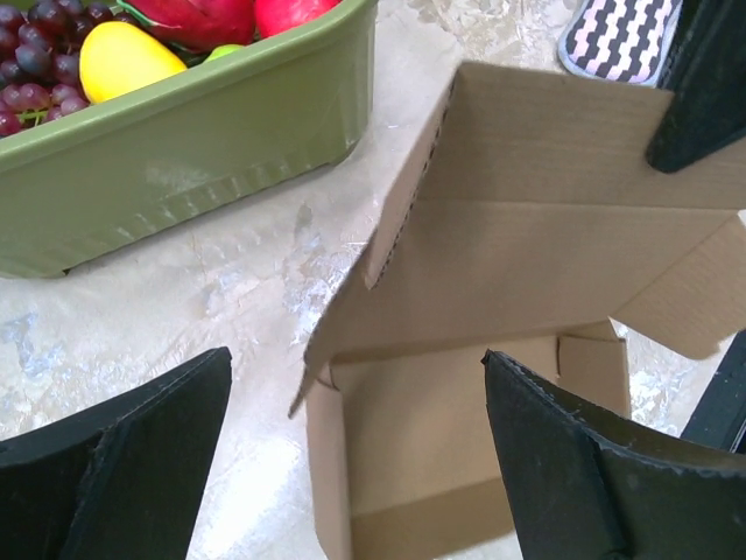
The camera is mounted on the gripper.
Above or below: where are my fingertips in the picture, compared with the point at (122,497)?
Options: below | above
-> above
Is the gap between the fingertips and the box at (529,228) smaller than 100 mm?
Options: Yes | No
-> Yes
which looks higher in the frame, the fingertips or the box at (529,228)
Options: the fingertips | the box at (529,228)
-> the box at (529,228)
